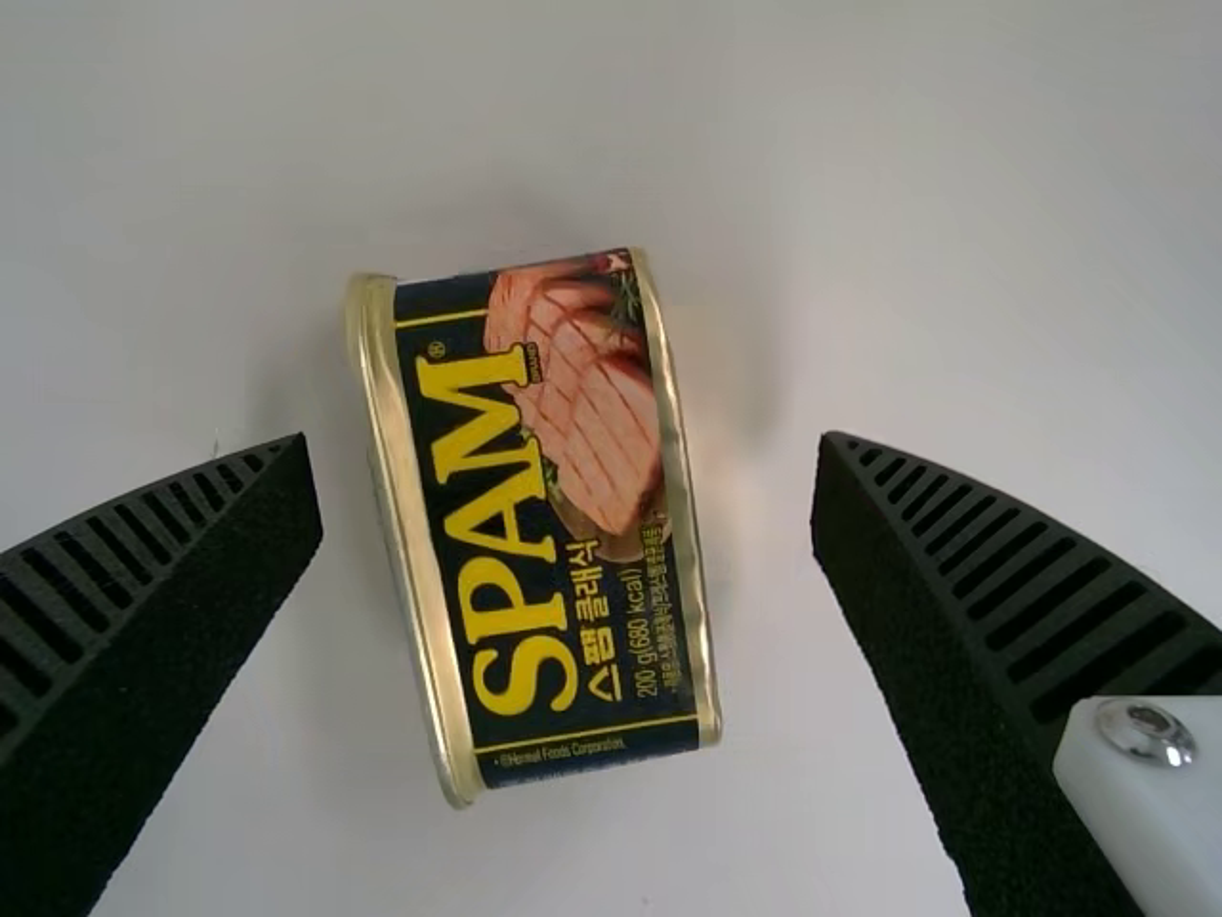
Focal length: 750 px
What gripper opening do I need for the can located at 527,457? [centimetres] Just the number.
5.2
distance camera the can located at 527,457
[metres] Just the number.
0.123
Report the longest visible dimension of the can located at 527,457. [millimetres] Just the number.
88
